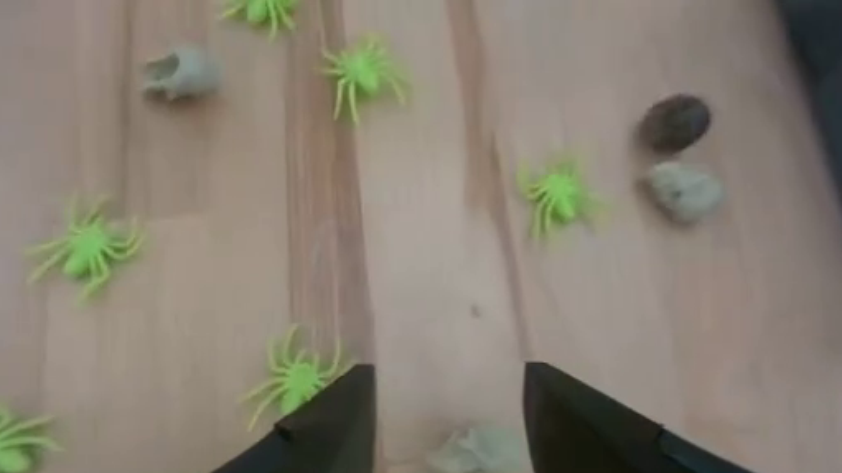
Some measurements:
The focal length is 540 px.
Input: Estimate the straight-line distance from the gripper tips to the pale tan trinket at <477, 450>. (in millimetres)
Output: Around 57 millimetres to the pale tan trinket at <477, 450>.
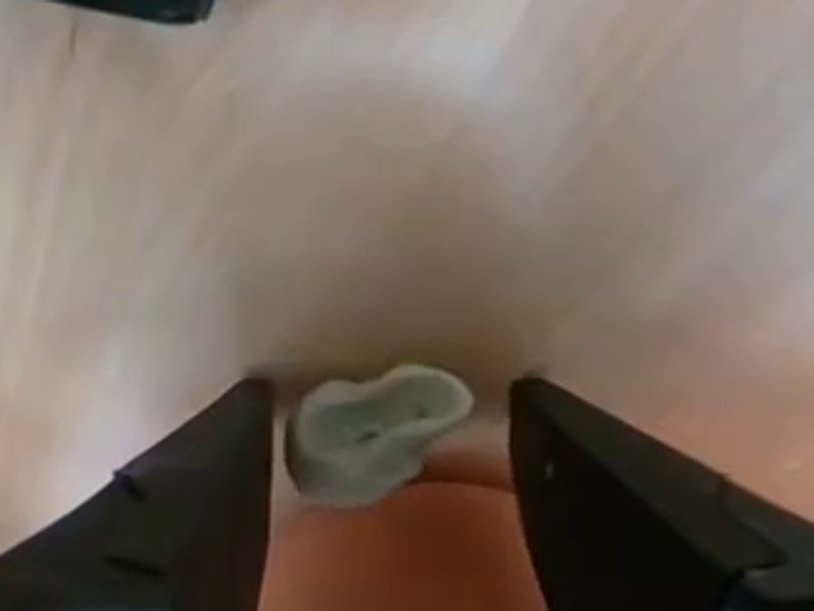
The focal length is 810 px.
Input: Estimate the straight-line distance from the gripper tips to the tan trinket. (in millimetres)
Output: Around 6 millimetres to the tan trinket.
